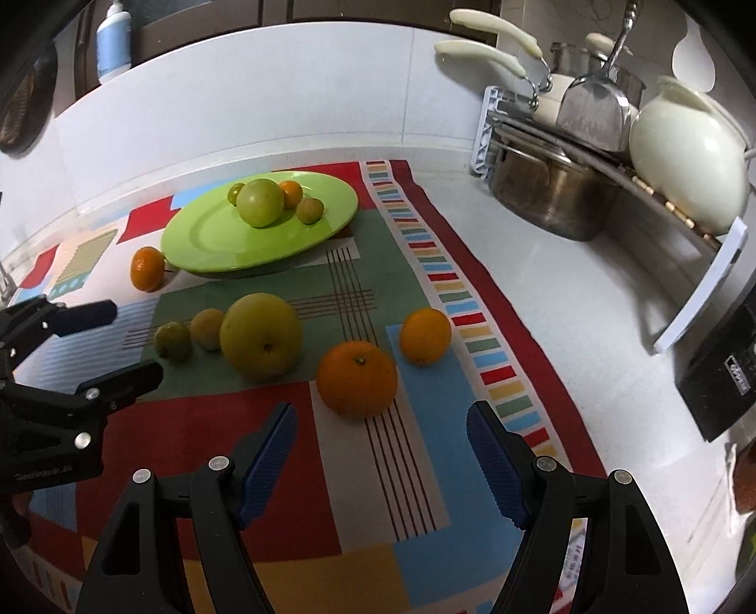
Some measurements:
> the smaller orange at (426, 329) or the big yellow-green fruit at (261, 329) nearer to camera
The big yellow-green fruit.
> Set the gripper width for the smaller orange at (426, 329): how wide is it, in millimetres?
30 millimetres.
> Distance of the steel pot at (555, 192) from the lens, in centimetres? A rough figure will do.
29 centimetres.
